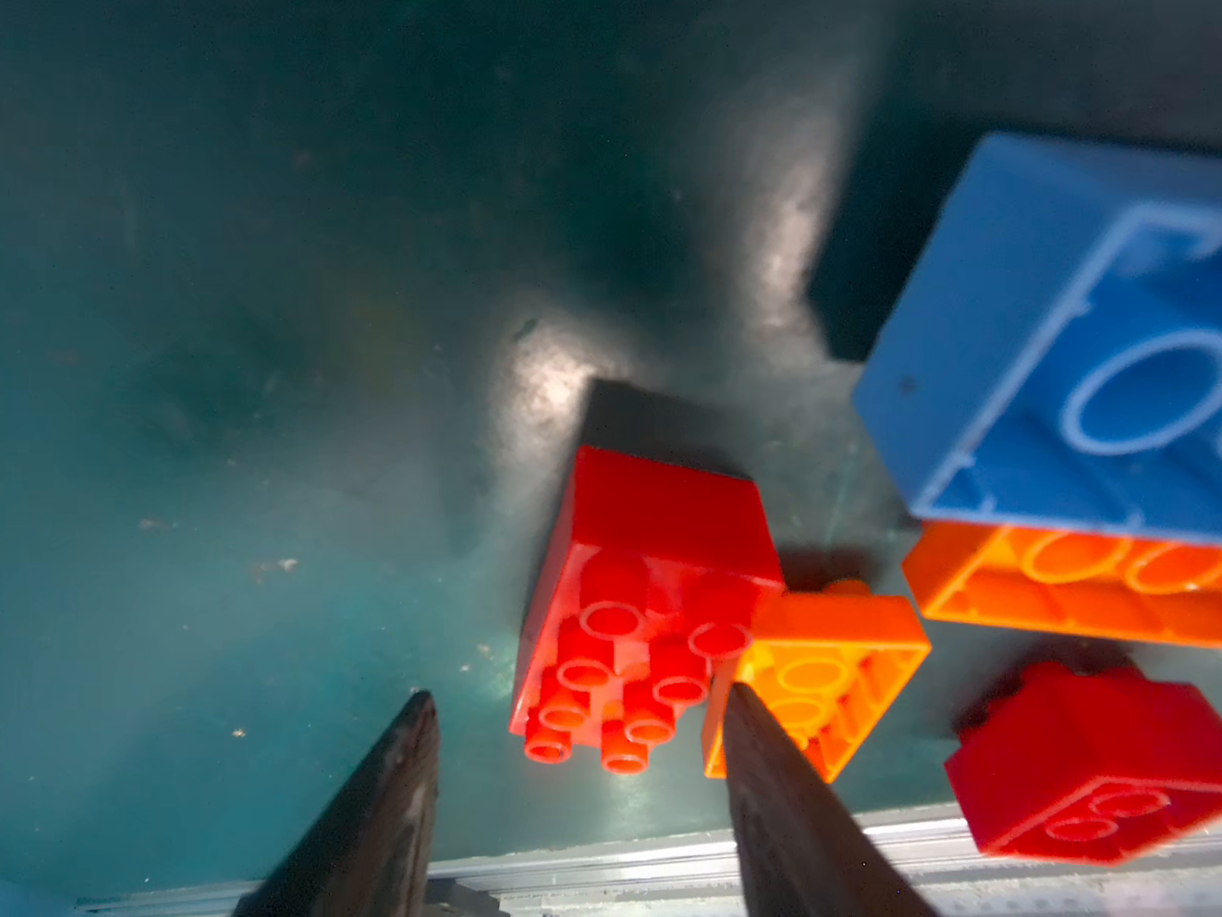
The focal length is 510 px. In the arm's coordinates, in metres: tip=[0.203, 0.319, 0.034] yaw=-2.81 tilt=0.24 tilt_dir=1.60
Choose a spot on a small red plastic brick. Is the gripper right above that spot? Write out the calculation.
Small red plastic brick: pixel (661, 575)
Where the gripper would land: (567, 721)
Gap right in the picture ≈ 0.013 m
Gap up in the picture ≈ 0.038 m
Picture right, in the arm's axes = (cos(yaw), sin(yaw)) = (cos(-2.81), sin(-2.81)) = (-0.946, -0.326)
Picture up, in the arm's axes = (-sin(yaw), cos(yaw)) = (0.326, -0.946)
Move = gap right * picture right + gap up * picture up = 0.013 * (-0.946, -0.326) + 0.038 * (0.326, -0.946) = (0.000, -0.040) m
Target = tip + move = (0.203, 0.319) + (0.000, -0.040) = (0.203, 0.279) m
Length of the move = sqrt(0.000^2 + (-0.040)^2) = 0.040 m
Lined up (within 0.02 m)? 0.040 >= 0.02, so no
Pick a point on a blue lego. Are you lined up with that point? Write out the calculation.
Blue lego: pixel (1078, 390)
Where the gripper would land: (567, 721)
Gap right in the picture ≈ 0.047 m
Gap up in the picture ≈ 0.073 m
Picture right, in the arm's axes = (cos(yaw), sin(yaw)) = (cos(-2.81), sin(-2.81)) = (-0.946, -0.326)
Picture up, in the arm's axes = (-sin(yaw), cos(yaw)) = (0.326, -0.946)
Move = gap right * picture right + gap up * picture up = 0.047 * (-0.946, -0.326) + 0.073 * (0.326, -0.946) = (-0.021, -0.084) m
Target = tip + move = (0.203, 0.319) + (-0.021, -0.084) = (0.182, 0.235) m
Length of the move = sqrt((-0.021)^2 + (-0.084)^2) = 0.087 m
Lined up (within 0.02 m)? 0.087 >= 0.02, so no
